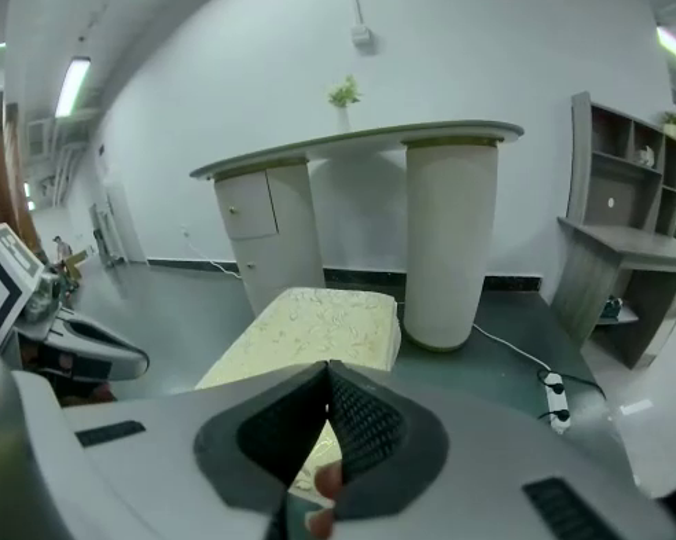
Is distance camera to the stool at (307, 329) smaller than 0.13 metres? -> Nope.
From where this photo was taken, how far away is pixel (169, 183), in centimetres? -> 141.2 centimetres.
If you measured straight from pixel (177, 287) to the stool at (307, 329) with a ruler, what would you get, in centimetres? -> 170.1 centimetres.
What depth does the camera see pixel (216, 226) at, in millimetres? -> 1449 millimetres.
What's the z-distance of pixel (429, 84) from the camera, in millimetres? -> 678 millimetres.
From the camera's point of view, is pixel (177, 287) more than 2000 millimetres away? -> Nope.
